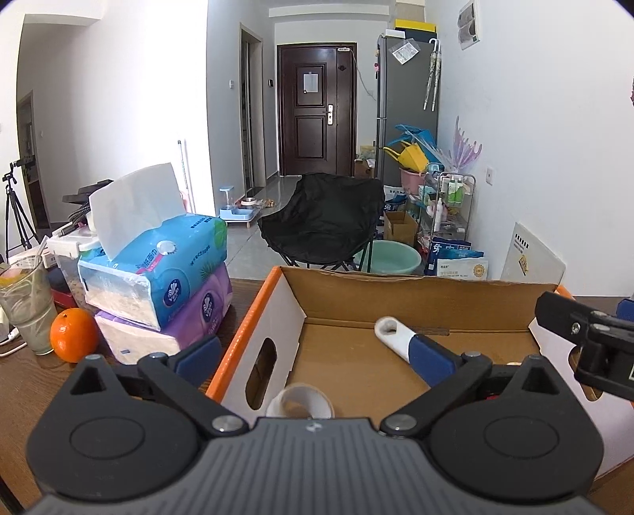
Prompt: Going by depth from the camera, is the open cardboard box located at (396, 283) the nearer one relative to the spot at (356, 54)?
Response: yep

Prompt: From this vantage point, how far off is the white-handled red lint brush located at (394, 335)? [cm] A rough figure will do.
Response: 28 centimetres

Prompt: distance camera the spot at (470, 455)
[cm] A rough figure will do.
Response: 4 centimetres

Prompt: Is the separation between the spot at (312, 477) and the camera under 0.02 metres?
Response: nope

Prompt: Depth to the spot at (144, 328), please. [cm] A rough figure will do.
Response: 22 centimetres

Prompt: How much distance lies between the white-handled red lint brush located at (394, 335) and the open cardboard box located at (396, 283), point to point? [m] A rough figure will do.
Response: 0.05 metres

